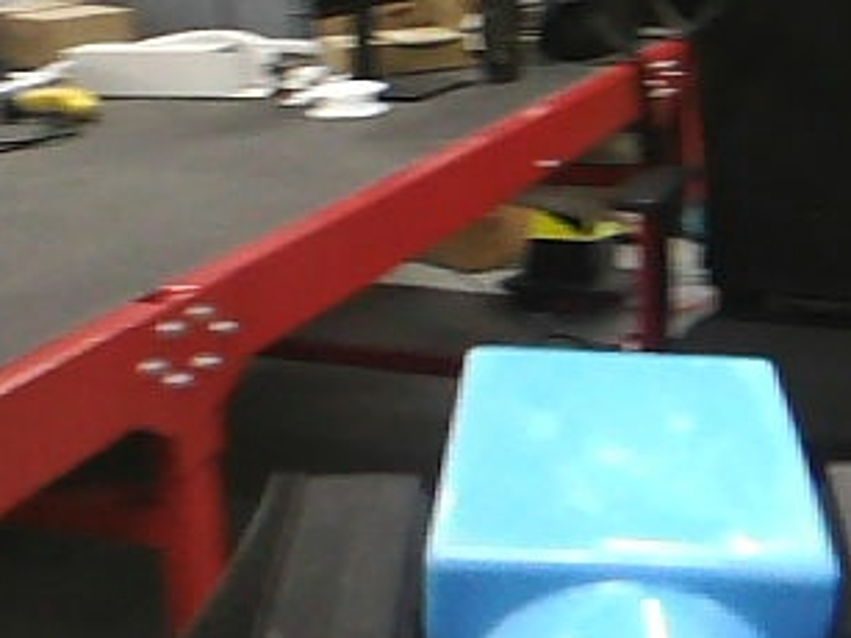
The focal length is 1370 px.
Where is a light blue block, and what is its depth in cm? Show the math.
Location: (625, 606)
Edge pixels: (422, 628), (838, 628)
Size in pixels = 838 - 422 = 416 px
Real size ~ 2.9 cm
Depth = focal length * real size / size in pixels = 1370 * 2.9 / 416 = 9.6 cm
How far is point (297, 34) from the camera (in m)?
2.420
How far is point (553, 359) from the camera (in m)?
0.120
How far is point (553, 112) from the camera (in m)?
1.923
